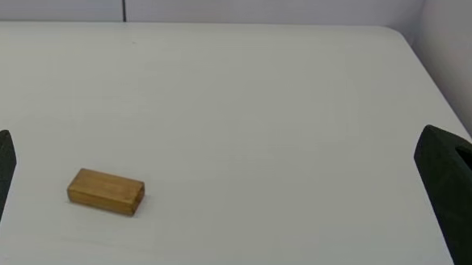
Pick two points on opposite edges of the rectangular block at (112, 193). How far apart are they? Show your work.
Real size ≈ 5.8 cm
Opposite edges: (71, 183), (141, 200)
Size in the image = √((141 − 71)² + (200 − 183)²) = 72 px
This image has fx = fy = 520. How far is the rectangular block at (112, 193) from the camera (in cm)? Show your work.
Depth = focal length × real size ÷ size in the image = 520 × 5.8 ÷ 72 = 41.9 cm
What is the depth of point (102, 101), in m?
0.532
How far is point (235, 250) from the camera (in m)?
0.374
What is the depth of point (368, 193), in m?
0.420
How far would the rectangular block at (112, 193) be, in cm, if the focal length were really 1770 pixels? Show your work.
Depth = focal length × real size ÷ size in the image = 1770 × 5.8 ÷ 72 = 142.6 cm
